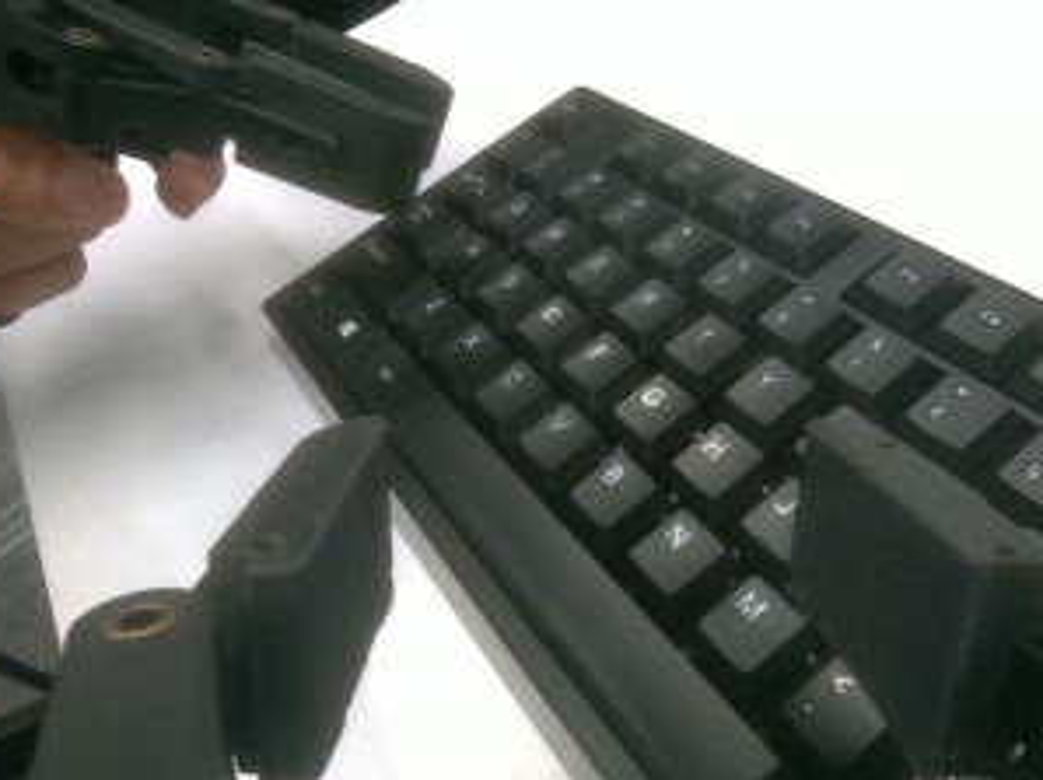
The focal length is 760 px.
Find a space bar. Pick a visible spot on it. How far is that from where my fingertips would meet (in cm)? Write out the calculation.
Where the fingertips would meet: pixel (584, 464), depth: about 11.2 cm
Space bar: pixel (691, 743), depth: about 12.2 cm
Forward = object depth - fingertip depth = 12.2 - 11.2 = 1.0 cm
Right of the fingertips: about 1.8 cm
Down from the fingertips: about 4.6 cm
Straight-line distance = sqrt(forward^2 + right^2 + down^2) = sqrt(1.0^2 + 1.8^2 + 4.6^2) = 5.0 cm
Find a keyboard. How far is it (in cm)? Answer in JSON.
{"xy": [621, 306], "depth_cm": 18.2}
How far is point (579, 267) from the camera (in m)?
0.19
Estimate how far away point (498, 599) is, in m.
0.15
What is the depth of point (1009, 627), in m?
0.07
